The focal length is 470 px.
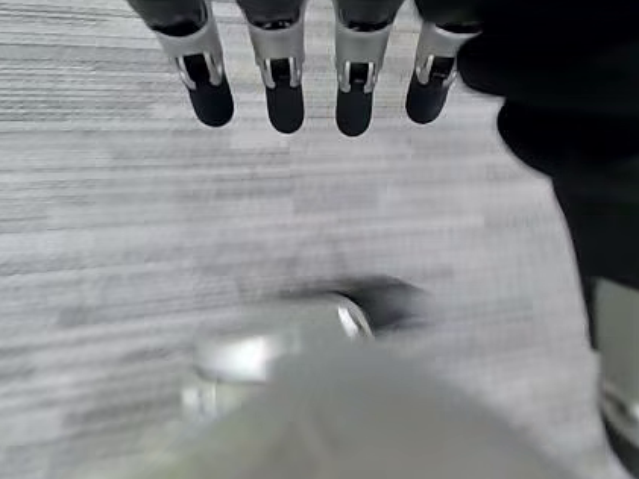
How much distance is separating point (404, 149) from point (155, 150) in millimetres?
331

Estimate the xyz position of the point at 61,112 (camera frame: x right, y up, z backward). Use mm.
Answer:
(-302, 150, -580)

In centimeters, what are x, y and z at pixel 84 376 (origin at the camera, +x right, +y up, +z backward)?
(-26.0, -15.3, -55.2)

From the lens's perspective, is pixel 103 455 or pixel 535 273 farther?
pixel 535 273

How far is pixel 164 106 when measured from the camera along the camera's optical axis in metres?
0.604

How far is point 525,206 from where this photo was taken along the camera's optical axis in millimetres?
708

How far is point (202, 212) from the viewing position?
597 mm

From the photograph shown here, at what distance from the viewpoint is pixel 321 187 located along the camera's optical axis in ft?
2.082

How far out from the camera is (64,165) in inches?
22.58

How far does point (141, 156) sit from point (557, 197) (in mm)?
588

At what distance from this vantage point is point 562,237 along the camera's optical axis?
718 millimetres

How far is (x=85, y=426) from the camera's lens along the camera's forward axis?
0.546 meters

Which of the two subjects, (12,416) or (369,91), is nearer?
(369,91)

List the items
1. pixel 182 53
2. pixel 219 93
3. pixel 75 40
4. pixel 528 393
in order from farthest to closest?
pixel 528 393
pixel 75 40
pixel 219 93
pixel 182 53

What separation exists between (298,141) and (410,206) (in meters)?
0.180

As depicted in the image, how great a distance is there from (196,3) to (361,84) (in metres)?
0.079

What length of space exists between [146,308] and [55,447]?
0.557 feet

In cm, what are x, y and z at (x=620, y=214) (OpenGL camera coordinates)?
(3.8, 0.3, -5.8)

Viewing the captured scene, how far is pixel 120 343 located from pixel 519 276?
0.542 metres

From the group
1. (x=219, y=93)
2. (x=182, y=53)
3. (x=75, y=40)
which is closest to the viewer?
(x=182, y=53)

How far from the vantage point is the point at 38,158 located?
0.569 metres

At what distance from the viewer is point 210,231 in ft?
1.959

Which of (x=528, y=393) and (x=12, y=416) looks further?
(x=528, y=393)
